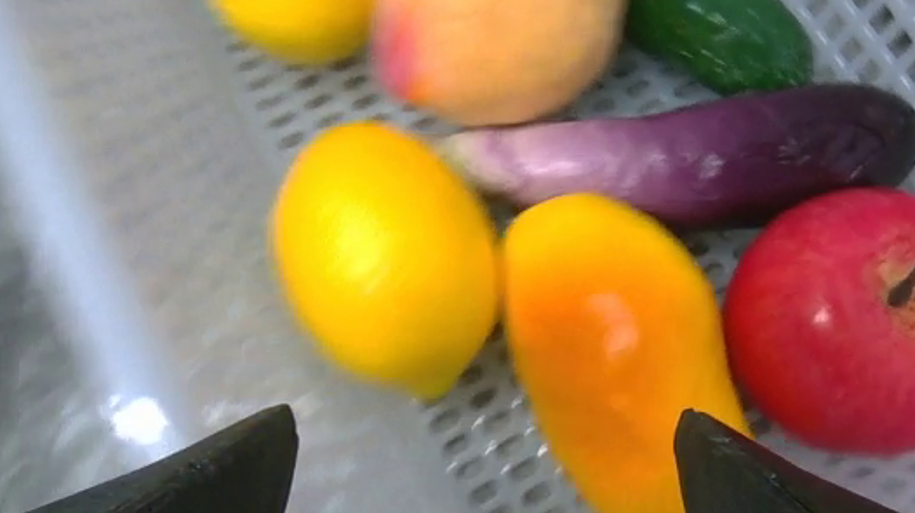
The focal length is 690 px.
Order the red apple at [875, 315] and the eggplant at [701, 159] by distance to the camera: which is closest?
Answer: the red apple
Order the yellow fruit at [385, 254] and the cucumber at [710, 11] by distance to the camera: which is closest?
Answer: the yellow fruit
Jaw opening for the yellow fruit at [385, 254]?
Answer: ~0.079 meters
